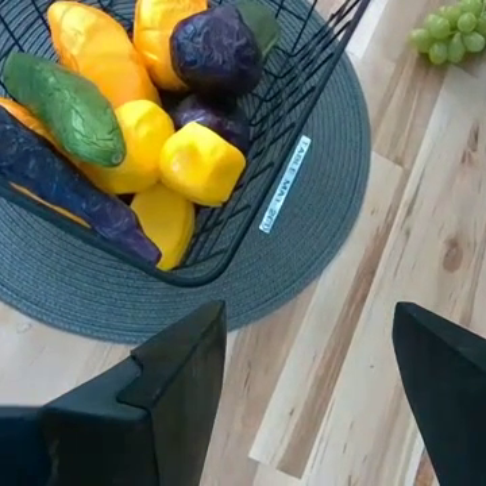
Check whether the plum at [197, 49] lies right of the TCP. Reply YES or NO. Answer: NO
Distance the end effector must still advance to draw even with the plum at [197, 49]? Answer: ~216 millimetres
